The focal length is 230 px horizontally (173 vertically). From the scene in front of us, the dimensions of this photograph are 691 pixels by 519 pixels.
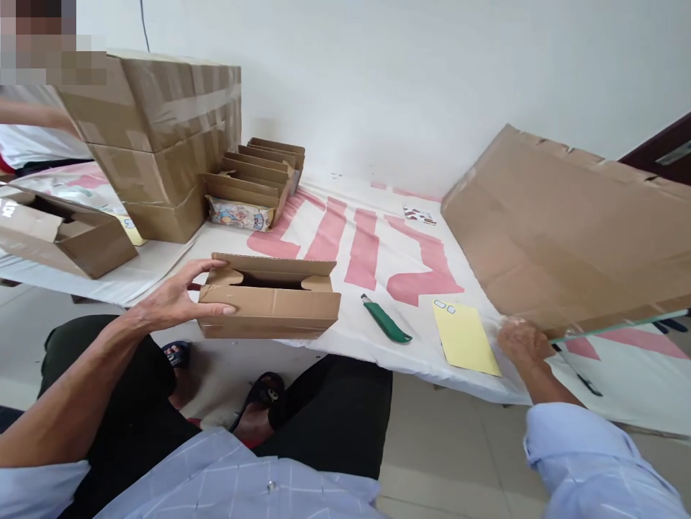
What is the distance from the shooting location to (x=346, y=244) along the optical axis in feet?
2.39

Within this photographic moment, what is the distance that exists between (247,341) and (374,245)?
67.5cm

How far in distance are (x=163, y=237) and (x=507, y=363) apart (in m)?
0.88

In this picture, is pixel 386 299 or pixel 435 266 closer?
pixel 386 299

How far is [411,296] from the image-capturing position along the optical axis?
2.068 ft

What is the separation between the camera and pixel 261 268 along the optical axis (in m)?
0.36

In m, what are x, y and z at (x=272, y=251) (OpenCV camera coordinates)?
(-0.202, -0.028, 0.606)

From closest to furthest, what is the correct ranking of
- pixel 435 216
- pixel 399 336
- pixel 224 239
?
pixel 399 336 → pixel 224 239 → pixel 435 216

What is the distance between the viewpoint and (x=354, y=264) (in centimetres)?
66.4

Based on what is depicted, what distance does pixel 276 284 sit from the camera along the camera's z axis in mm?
389

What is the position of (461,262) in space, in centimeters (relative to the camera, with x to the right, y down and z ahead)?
(37.9, 1.4, 84.1)

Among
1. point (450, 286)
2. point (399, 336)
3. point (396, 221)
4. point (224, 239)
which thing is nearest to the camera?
point (399, 336)

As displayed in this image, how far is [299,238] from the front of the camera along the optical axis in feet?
2.23

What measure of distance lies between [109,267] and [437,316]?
764 millimetres

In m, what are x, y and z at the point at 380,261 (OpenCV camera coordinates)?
(0.102, 0.009, 0.711)

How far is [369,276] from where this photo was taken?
0.64 meters

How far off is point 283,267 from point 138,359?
13.96 inches

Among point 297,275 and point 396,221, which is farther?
point 396,221

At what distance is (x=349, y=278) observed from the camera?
2.040ft

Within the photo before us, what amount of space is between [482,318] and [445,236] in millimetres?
434

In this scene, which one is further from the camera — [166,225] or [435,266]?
[435,266]

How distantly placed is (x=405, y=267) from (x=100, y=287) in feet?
2.45

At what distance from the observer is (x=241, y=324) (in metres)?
0.31
